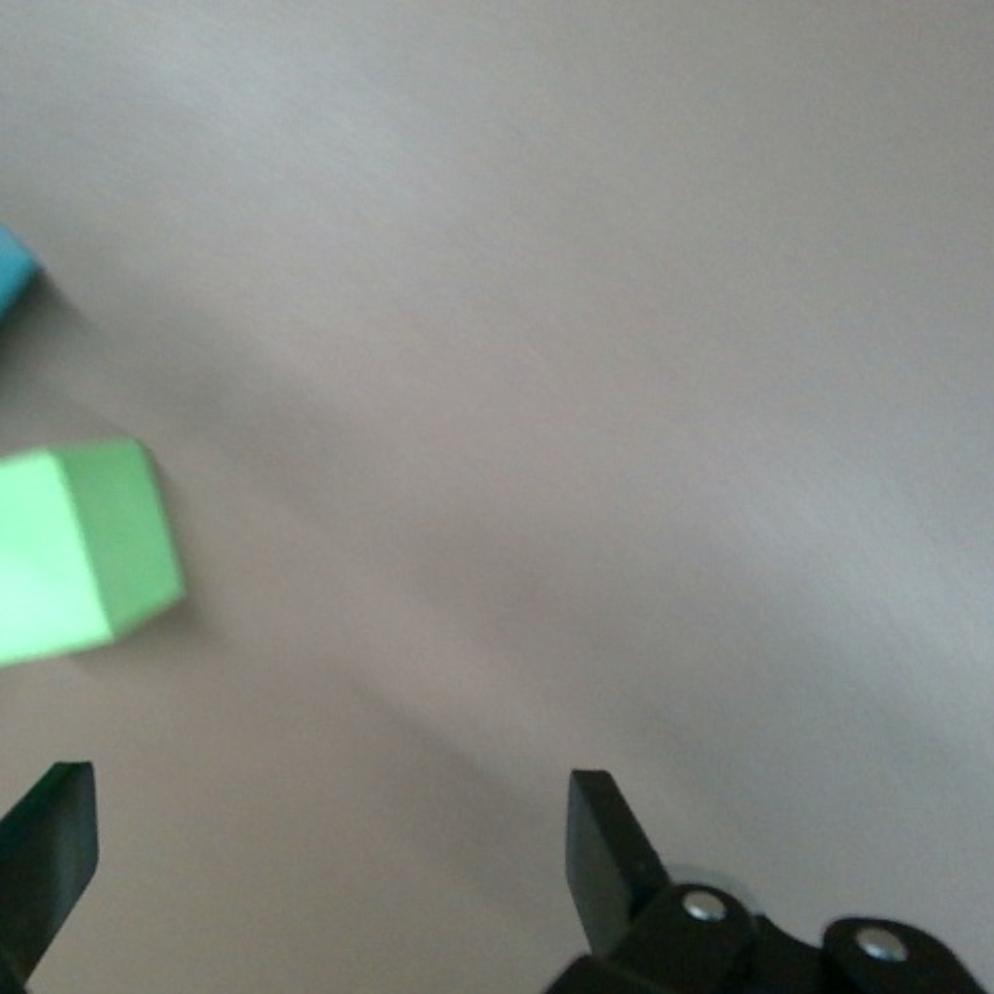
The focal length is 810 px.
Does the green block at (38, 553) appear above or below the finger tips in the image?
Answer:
above
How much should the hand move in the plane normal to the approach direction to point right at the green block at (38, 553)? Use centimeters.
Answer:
left: 9.5 and up: 4.1
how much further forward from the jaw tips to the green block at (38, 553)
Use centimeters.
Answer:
8.3
